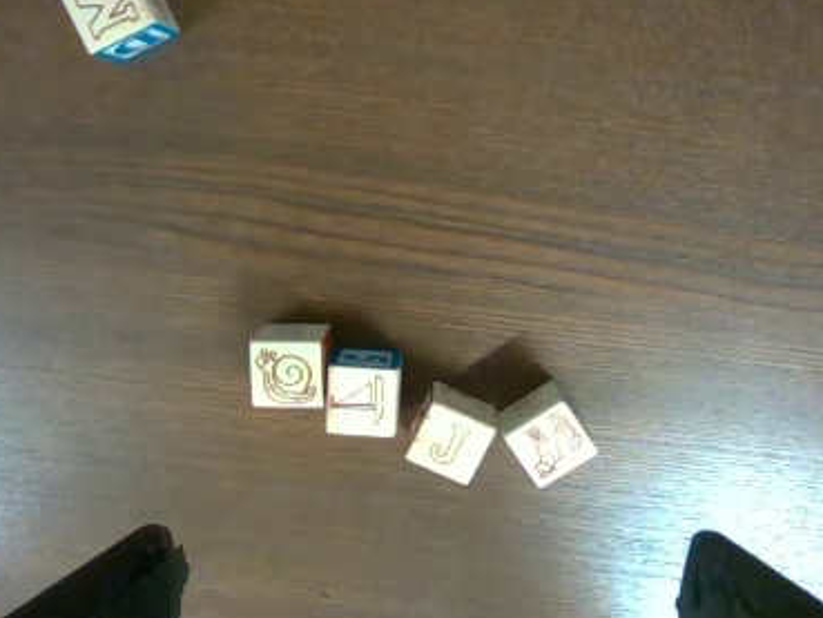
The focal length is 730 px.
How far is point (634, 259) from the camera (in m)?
0.322
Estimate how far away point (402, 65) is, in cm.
30.7
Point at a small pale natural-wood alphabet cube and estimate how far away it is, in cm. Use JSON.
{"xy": [456, 425], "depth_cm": 30.7}
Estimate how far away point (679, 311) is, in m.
0.327
